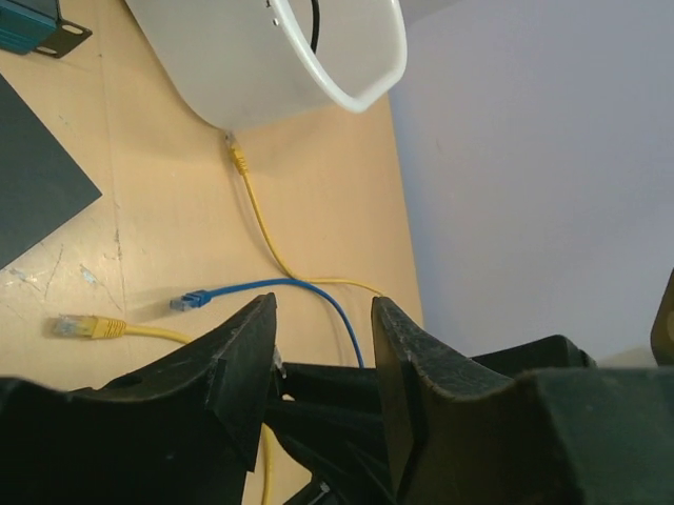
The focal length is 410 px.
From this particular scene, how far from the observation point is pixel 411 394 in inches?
2.78

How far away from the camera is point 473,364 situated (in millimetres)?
84

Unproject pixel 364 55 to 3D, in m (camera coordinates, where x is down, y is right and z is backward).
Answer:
(-0.237, 0.029, -0.477)

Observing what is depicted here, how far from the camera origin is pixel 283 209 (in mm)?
469

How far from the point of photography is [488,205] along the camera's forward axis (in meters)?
0.759

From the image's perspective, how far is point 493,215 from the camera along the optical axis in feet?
2.478

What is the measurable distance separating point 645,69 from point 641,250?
281mm

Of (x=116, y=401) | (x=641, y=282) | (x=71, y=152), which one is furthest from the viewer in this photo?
(x=641, y=282)

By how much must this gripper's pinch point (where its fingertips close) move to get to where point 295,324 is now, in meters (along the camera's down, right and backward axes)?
(0.056, -0.043, -0.304)

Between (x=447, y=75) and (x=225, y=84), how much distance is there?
1.951ft

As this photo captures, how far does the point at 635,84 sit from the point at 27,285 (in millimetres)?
814

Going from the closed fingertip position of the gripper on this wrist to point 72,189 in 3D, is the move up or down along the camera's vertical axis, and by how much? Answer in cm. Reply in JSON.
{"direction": "up", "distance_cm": 5.8}

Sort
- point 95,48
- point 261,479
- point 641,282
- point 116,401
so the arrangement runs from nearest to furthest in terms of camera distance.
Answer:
point 116,401 → point 95,48 → point 261,479 → point 641,282

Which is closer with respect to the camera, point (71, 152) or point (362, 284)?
point (71, 152)

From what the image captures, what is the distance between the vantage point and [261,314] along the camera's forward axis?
0.124m

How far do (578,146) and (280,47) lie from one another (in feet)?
1.954

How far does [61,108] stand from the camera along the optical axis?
274 millimetres

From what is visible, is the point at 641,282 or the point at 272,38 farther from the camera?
the point at 641,282

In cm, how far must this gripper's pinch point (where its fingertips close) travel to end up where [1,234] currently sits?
18.6

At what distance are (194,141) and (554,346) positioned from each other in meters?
0.332

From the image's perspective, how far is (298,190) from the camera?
500mm

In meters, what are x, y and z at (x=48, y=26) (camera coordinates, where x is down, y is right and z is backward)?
(-0.134, -0.168, -0.236)

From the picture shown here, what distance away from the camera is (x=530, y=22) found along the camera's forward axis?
717mm

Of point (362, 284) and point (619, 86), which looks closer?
point (362, 284)

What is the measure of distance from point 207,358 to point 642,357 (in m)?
0.769

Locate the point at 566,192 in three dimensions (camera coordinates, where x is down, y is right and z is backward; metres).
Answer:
(-0.113, 0.383, -0.694)

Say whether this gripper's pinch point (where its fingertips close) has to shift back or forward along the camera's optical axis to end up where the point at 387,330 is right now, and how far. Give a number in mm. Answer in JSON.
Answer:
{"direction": "back", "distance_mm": 44}
